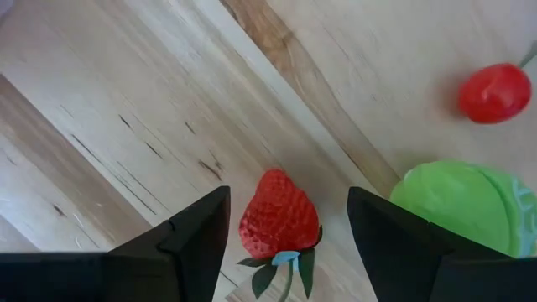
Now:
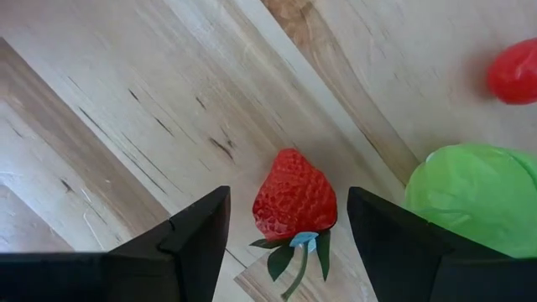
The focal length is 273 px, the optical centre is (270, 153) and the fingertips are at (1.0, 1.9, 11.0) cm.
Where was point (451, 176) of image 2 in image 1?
[427, 193]
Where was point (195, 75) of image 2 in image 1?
[183, 102]
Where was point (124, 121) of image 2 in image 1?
[116, 146]
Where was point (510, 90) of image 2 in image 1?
[478, 111]
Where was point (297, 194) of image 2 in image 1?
[279, 214]
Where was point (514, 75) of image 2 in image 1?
[481, 98]
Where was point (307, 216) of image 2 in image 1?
[288, 235]
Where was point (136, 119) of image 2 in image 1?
[127, 145]
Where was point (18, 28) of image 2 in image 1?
[14, 63]
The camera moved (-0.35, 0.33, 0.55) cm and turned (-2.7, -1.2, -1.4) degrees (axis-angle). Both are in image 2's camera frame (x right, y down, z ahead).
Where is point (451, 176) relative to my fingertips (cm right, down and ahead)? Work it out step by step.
Same point in image 1: (427, 193)
Lens distortion: small, but the point shifts too little to triangulate reliably
Estimated depth ≈ 9.4 cm
Right of the camera = (x - centre x) · depth / focal length = (451 - 270) · 9.4 / 273 = 6.2 cm
Down from the camera = (y - centre y) · depth / focal length = (176 - 153) · 9.4 / 273 = 0.8 cm
From the fingertips = (right, down, depth) - fingertips = (6.2, 0.8, 9.4) - (1.0, 1.9, 11.0) = (5.2, -1.1, -1.6) cm
Is that point where the fingertips would close? no
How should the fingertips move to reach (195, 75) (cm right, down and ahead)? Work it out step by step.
Same point in image 1: (183, 102)
Lens distortion: small
Without the rotation = (183, 102) rotated by (2.7, 1.2, 1.4) degrees = (190, 87)
Shift in y = 87 - 75 = 12 px
Pixels from centre = 87 - 153 = -66 px
Depth = (focal length · move down - pixels from centre · move ahead) / shift = (273 · 0.33 - (-66) · 0.55) / 12 = (90.09 - (-36.3)) / 12 = 126.39 / 12 = 10.5 cm
Right of the camera = (x - centre x) · depth / focal length = (195 - 270) · 10.5 / 273 = -2.9 cm
Down from the camera = (y - centre y) · depth / focal length = (75 - 153) · 10.5 / 273 = -3.0 cm
From the fingertips = (right, down, depth) - fingertips = (-2.9, -3.0, 10.5) - (1.0, 1.9, 11.0) = (-3.9, -4.9, -0.5) cm
Is that point where the fingertips would close? no
